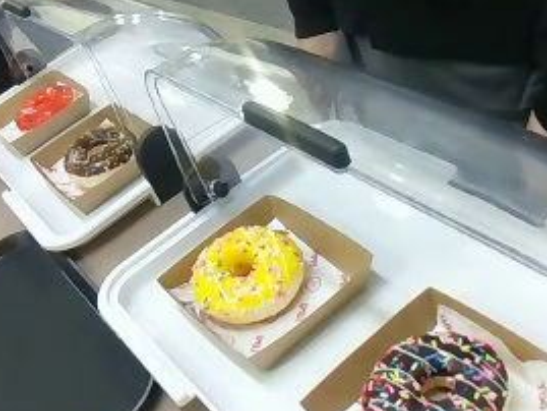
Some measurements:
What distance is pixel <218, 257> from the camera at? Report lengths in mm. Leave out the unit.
587
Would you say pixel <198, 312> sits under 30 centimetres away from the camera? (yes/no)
No
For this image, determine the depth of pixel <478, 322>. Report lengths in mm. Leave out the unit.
474
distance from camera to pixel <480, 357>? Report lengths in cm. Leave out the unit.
44
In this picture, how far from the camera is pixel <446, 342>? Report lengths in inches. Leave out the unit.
18
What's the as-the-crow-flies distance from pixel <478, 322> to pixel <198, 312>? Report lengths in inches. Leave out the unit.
9
